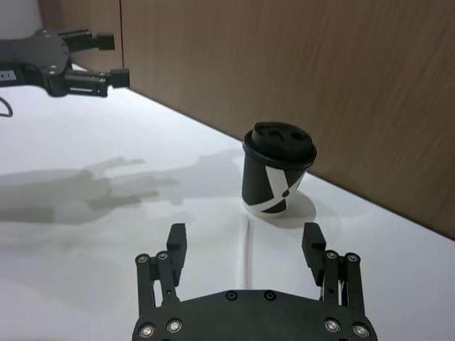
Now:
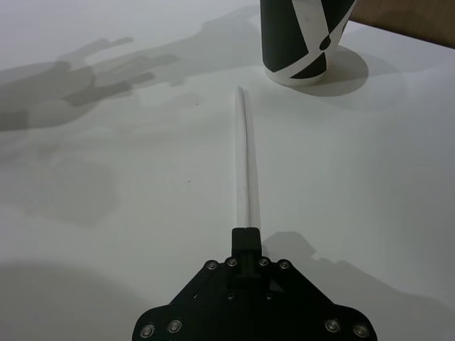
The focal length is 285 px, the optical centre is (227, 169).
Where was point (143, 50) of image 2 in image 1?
[151, 172]
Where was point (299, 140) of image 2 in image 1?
[264, 260]
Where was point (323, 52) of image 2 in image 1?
[284, 198]
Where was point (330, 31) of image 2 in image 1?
[289, 187]
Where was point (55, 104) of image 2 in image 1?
[77, 205]
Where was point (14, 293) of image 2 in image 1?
out of view
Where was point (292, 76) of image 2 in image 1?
[262, 211]
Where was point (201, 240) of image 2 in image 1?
hidden
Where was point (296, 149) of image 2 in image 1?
[262, 267]
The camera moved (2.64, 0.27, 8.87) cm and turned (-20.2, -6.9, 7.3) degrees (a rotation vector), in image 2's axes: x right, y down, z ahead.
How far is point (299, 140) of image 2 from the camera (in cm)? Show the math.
In image 1: (264, 260)
Lens distortion: small
With the camera's turn undone = (264, 260) rotated by (20.2, 6.9, -7.3) degrees = (302, 150)
Shift in y = 150 - 140 = 10 px
Pixels from centre = 150 - 169 = -19 px
Depth = (focal length * move down - pixels from centre * move ahead) / shift = (285 * 0.27 - (-19) * 8.87) / 10 = (76.95 - (-168.53)) / 10 = 245.48 / 10 = 24.5 cm
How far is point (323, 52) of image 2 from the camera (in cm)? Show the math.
In image 1: (284, 198)
Lens distortion: small
With the camera's turn undone = (284, 198) rotated by (20.2, 6.9, -7.3) degrees = (320, 85)
Shift in y = 85 - 52 = 33 px
Pixels from centre = 85 - 169 = -84 px
Depth = (focal length * move down - pixels from centre * move ahead) / shift = (285 * 0.27 - (-84) * 8.87) / 33 = (76.95 - (-745.08)) / 33 = 822.03 / 33 = 24.9 cm
